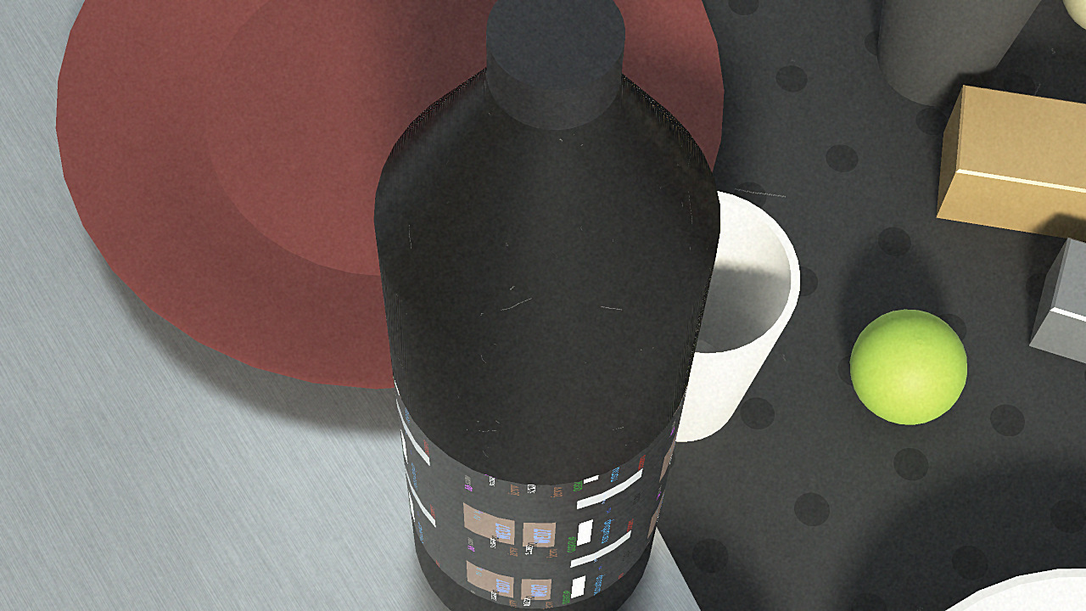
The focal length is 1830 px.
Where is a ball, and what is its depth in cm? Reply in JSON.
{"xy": [908, 367], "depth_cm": 65.9}
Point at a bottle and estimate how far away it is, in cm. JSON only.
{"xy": [543, 312], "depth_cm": 43.5}
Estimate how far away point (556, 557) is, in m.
0.571
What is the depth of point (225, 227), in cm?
71.8
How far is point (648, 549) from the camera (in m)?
0.640
